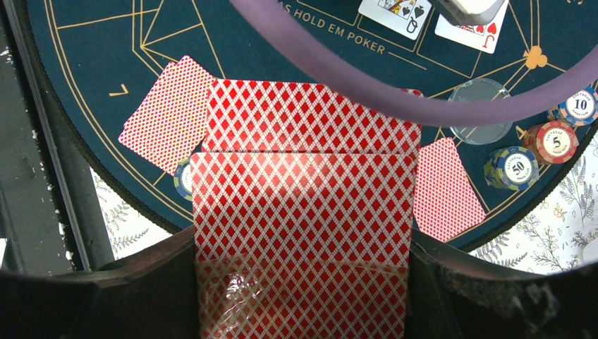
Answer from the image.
[INFO] camera depth of the surface at 242,90 (cm): 8.9
[INFO] the surface at 539,237 / the surface at 426,261 distance (cm): 30.4
[INFO] the surface at 345,132 camera distance (cm): 8.9
[INFO] camera-to-surface at 426,261 distance (cm): 7.8
